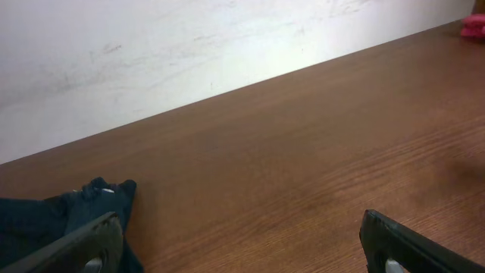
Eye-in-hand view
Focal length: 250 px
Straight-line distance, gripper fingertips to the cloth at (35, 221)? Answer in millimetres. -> 340
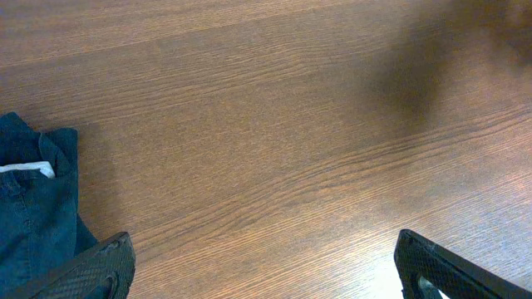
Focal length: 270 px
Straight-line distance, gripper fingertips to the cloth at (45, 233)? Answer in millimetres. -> 239
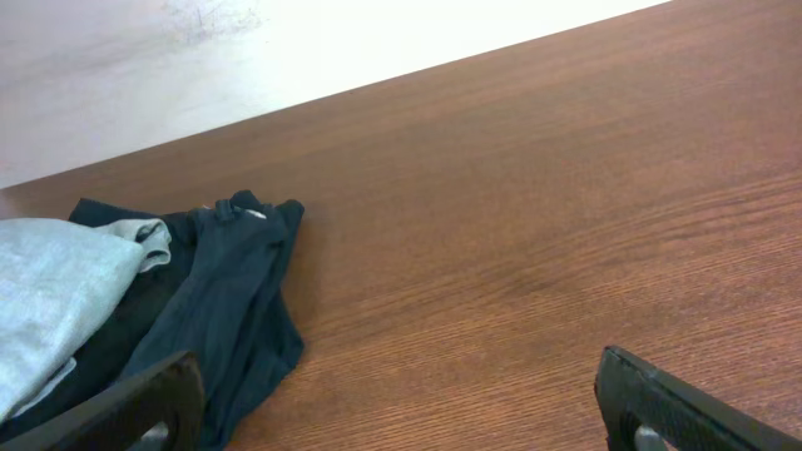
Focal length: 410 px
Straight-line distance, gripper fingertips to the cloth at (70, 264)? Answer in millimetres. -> 262
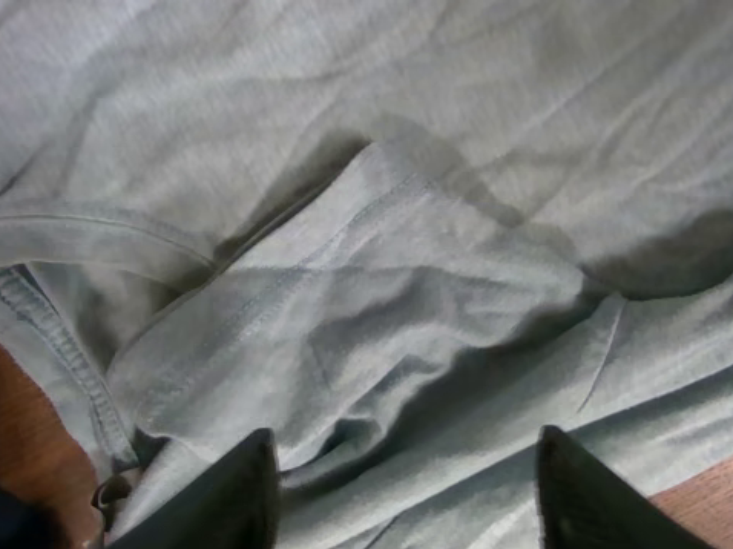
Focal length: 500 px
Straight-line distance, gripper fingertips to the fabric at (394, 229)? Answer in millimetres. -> 98
